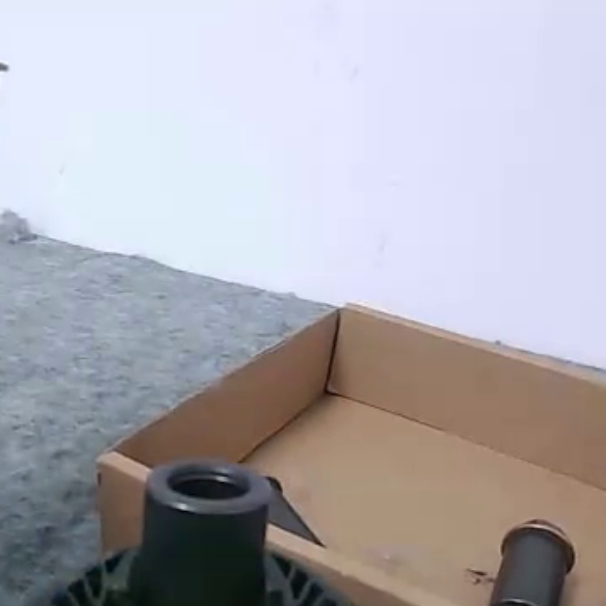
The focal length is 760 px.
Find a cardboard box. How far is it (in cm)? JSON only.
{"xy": [194, 426], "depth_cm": 24.6}
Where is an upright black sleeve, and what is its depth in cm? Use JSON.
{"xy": [200, 581], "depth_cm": 10.4}
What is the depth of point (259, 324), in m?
0.421
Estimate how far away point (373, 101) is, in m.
0.403
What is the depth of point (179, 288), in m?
0.462
